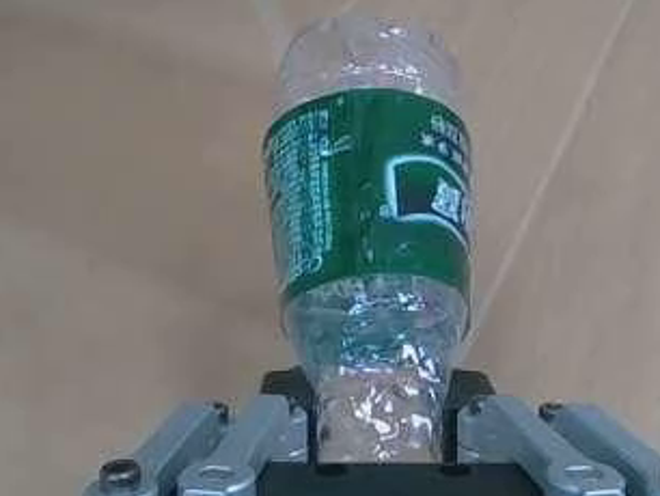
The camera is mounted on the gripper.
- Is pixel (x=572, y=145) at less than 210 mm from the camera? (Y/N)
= N.
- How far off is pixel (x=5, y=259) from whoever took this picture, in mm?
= 358
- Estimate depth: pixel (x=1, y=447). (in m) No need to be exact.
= 0.31
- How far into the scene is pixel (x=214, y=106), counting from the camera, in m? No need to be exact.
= 0.41
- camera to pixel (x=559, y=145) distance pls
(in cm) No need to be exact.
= 38
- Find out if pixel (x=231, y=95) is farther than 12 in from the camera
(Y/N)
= Y.
